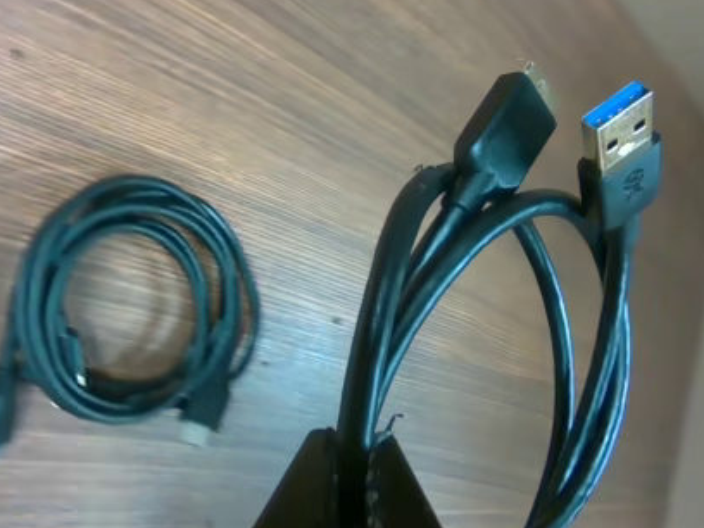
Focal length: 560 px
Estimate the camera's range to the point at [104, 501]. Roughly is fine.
27 centimetres
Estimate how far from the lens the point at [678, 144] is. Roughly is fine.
68 centimetres
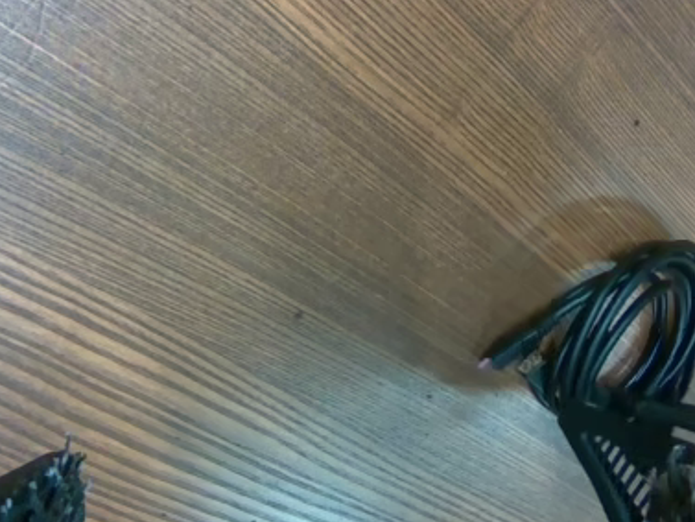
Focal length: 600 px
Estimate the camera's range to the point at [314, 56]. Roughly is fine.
23 centimetres
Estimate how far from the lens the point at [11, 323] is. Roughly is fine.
23 centimetres
